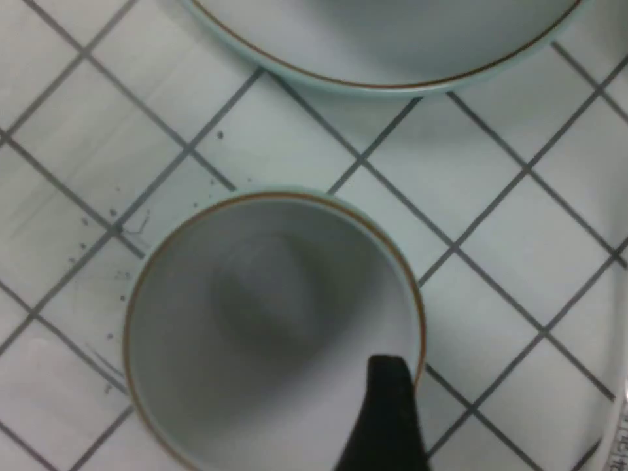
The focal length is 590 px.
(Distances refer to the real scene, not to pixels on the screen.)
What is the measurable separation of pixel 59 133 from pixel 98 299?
0.060 m

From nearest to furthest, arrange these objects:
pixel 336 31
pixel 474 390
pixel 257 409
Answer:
1. pixel 257 409
2. pixel 336 31
3. pixel 474 390

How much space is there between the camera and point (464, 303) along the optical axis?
0.224 metres

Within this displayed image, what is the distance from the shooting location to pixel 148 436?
0.719 feet

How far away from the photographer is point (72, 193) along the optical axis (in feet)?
0.698

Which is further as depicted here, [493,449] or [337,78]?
[493,449]

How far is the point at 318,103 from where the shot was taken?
0.709 feet

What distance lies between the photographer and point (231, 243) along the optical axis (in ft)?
0.666

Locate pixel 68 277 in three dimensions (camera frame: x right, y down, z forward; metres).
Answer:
(-0.088, 0.015, 0.214)

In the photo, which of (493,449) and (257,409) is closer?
(257,409)

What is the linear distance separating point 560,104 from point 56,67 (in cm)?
18.2

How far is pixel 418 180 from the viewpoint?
8.69 inches

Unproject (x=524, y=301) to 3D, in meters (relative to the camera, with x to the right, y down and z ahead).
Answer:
(0.081, 0.025, 0.225)

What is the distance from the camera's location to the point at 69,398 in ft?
0.710

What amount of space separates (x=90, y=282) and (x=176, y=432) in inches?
3.45

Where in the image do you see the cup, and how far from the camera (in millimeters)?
(267, 314), 216 millimeters

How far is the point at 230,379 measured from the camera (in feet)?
0.652
